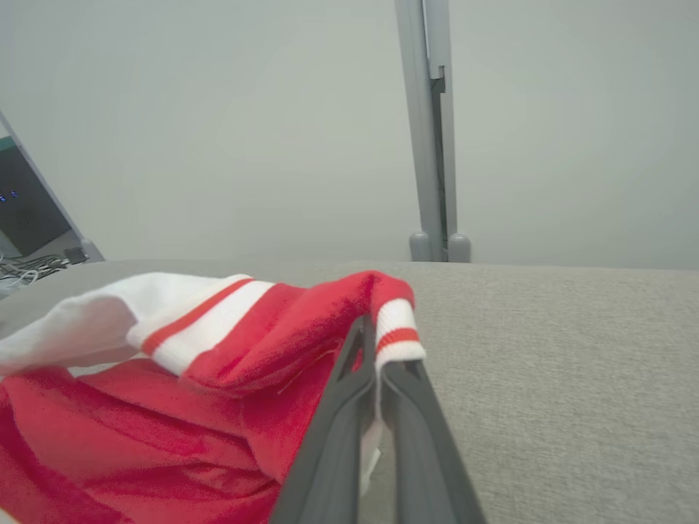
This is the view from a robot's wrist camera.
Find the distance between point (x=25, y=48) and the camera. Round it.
77 cm
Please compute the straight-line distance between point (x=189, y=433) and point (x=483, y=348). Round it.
18 cm
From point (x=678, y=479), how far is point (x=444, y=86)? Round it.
54 cm
